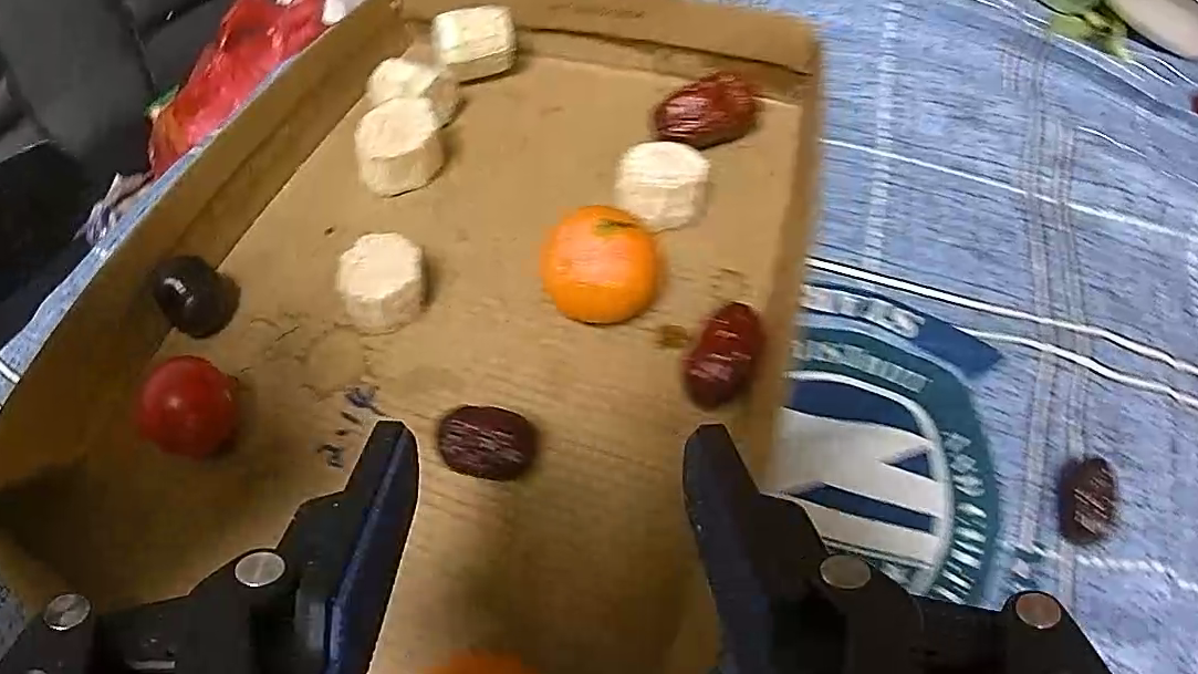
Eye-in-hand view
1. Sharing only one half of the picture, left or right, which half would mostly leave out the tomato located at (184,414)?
Right.
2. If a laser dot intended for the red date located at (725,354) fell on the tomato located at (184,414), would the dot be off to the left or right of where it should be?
Left.
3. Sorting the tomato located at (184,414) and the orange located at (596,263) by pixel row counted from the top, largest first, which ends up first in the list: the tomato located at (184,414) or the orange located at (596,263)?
The tomato.
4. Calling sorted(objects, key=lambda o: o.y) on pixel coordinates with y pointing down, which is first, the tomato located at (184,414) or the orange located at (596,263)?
The orange.
